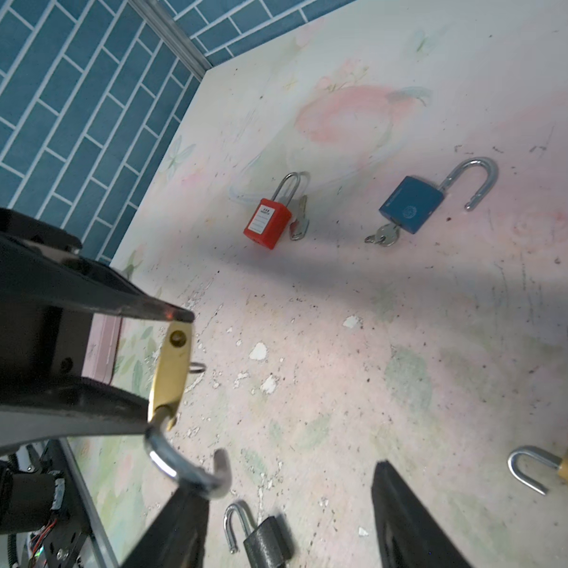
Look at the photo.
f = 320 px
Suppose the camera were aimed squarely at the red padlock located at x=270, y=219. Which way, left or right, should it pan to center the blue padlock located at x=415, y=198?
right
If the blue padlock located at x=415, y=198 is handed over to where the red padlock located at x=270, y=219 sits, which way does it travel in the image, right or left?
left
